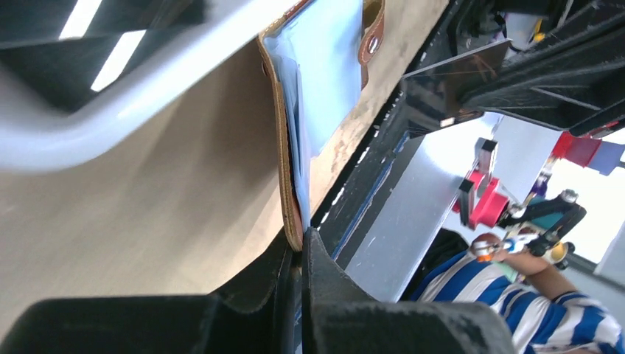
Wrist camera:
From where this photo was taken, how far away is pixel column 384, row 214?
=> 40.7 centimeters
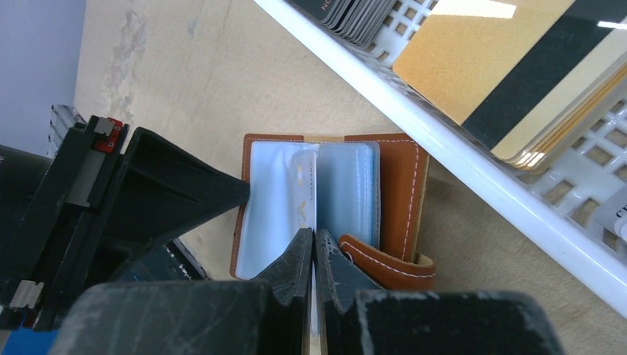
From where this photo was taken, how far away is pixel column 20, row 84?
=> 52.9 centimeters
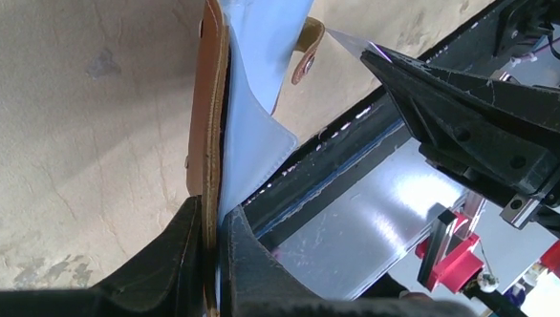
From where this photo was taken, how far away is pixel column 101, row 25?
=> 18.5 centimeters
